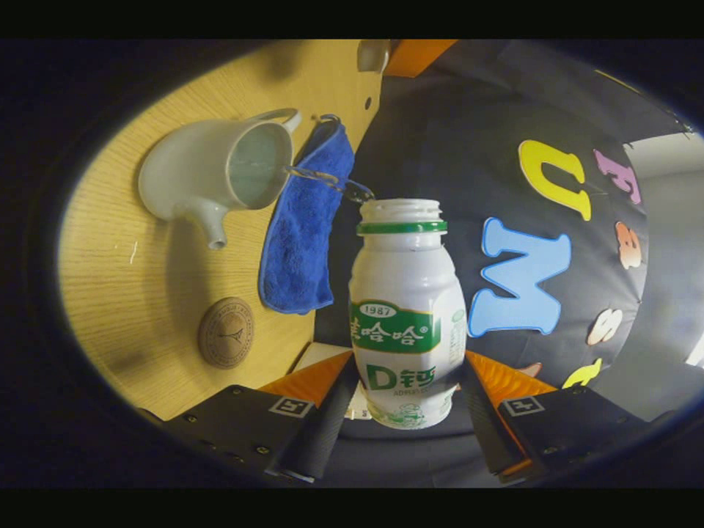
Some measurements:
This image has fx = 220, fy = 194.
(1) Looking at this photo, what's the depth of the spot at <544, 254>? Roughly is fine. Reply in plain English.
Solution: The camera is separated from the spot at <544, 254> by 0.41 m.
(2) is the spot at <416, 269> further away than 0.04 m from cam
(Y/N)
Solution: Y
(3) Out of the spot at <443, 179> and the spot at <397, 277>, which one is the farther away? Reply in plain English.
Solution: Comparing the spot at <397, 277> and the spot at <443, 179>, the more distant object is the spot at <443, 179>.
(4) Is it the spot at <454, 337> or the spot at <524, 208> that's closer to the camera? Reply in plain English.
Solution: Looking at the spot at <454, 337> and the spot at <524, 208>, what sits nearer the lens is the spot at <454, 337>.
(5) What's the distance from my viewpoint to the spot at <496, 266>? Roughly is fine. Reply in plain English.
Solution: In this image, the depth of the spot at <496, 266> is roughly 0.45 m.
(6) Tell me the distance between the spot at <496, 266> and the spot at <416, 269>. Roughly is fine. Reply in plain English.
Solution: The real-world distance between the spot at <496, 266> and the spot at <416, 269> is approximately 0.48 m.
